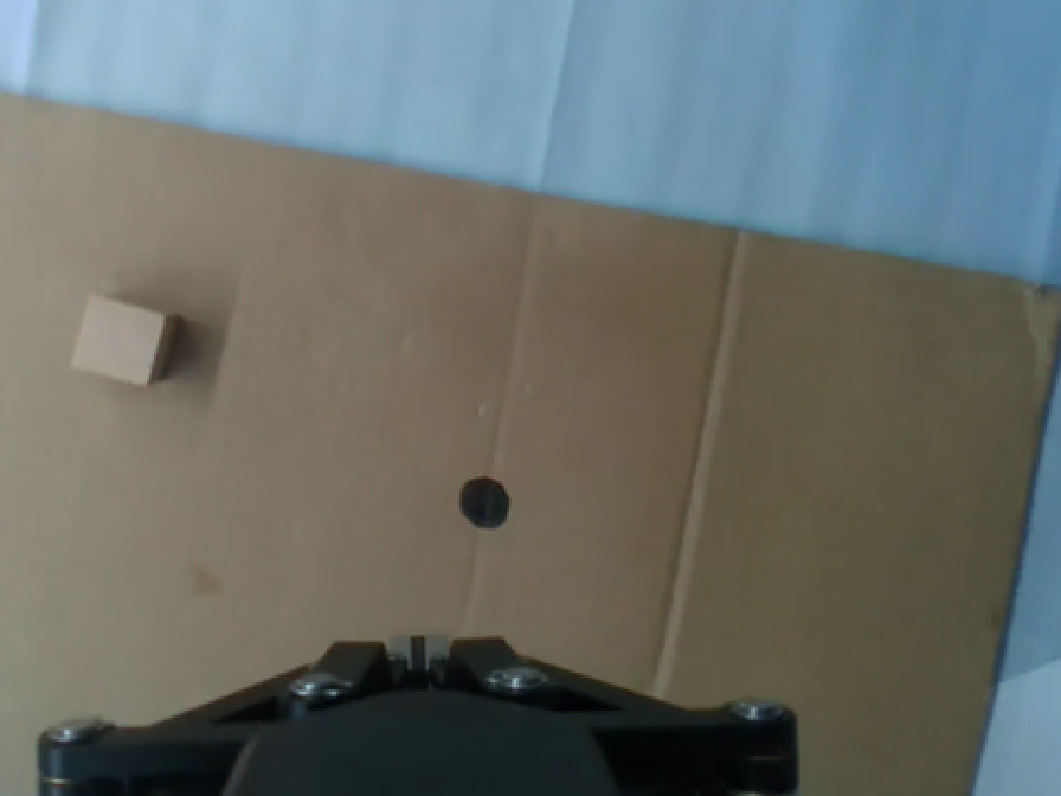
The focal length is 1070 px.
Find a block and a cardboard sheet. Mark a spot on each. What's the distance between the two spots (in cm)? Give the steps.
Block: at (121, 337), depth ≈ 42.7 cm
Cardboard sheet: at (266, 628), depth ≈ 45.1 cm
Gap in the image plane ≈ 13.3 cm
Depth gap = 45.1 - 42.7 = 2.4 cm
Total distance = √(gap in the image plane² + depth gap²) = √(13.3² + 2.4²) = 13.5 cm
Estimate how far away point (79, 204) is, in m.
0.44
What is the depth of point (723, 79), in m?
0.45
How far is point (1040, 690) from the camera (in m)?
0.46
